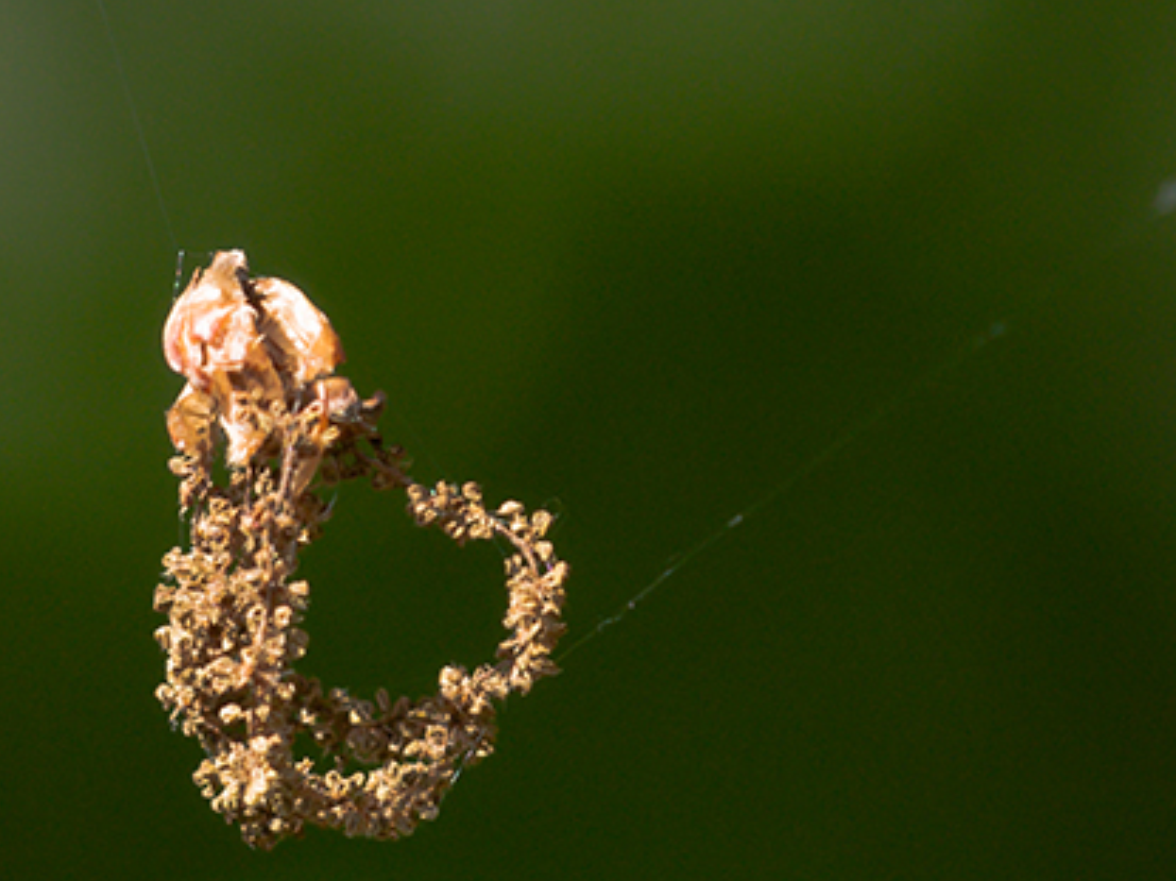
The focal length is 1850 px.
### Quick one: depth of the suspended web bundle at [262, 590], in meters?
It's 0.076 m away.

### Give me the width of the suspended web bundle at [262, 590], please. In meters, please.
Approximately 0.017 m.

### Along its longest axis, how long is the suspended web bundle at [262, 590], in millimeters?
My estimate is 25 mm.

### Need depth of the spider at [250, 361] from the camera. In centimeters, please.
Estimated at 7.7 cm.

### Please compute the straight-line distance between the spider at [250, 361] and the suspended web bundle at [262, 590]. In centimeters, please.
Roughly 1.0 cm.

